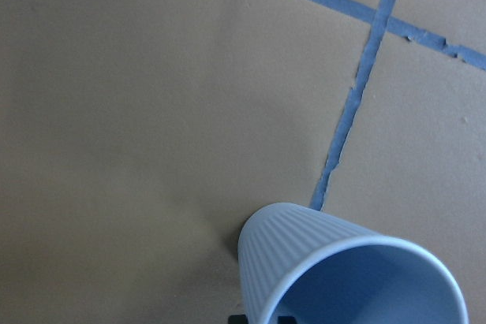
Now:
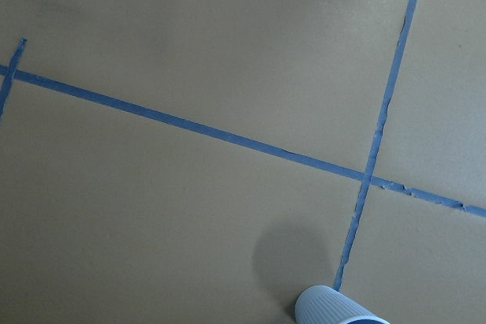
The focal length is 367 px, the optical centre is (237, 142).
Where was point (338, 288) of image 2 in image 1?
[320, 209]
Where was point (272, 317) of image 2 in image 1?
[199, 253]
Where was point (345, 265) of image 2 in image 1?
[332, 171]
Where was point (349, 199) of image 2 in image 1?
[346, 56]
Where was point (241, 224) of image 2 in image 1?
[146, 84]
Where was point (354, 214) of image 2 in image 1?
[354, 83]
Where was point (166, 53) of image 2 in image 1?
out of view
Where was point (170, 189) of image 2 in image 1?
[7, 8]
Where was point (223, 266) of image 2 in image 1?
[110, 160]
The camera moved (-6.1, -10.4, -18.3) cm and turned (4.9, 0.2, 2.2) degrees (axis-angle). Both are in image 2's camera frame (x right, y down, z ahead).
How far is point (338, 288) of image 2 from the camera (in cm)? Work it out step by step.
Same point in image 1: (320, 209)
Lens distortion: small
Corrected for the turn = (320, 209) rotated by (-4.9, -0.2, -2.2) degrees = (323, 239)
Disparity in y = 239 - 288 = -49 px
Pixels from centre = 239 - 142 = 97 px
Depth = (focal length * move down - pixels from centre * move ahead) / disparity = (367 * (-10.4) - 97 * (-18.3)) / (-49) = (-3816.8 - (-1775.1)) / (-49) = -2041.7 / (-49) = 41.7 cm
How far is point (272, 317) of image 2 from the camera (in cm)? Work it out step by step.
Same point in image 1: (199, 253)
Lens distortion: small
Corrected for the turn = (199, 253) rotated by (-4.9, -0.2, -2.2) degrees = (202, 290)
Disparity in x = 202 - 272 = -70 px
Pixels from centre = 202 - 237 = -35 px
Depth = (focal length * move right - pixels from centre * move ahead) / disparity = (367 * (-6.1) - (-35) * (-18.3)) / (-70) = (-2238.7 - 640.5) / (-70) = -2879.2 / (-70) = 41.1 cm
